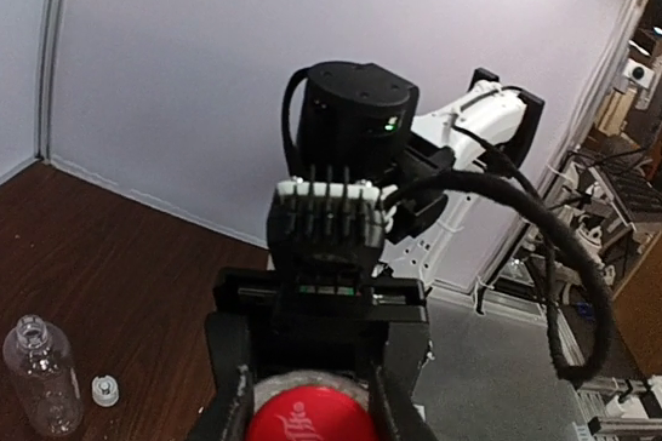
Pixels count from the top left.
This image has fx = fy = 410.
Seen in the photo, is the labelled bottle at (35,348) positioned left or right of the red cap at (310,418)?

left

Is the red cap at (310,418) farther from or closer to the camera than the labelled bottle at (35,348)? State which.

closer

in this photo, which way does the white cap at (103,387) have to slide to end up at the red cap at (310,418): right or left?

right

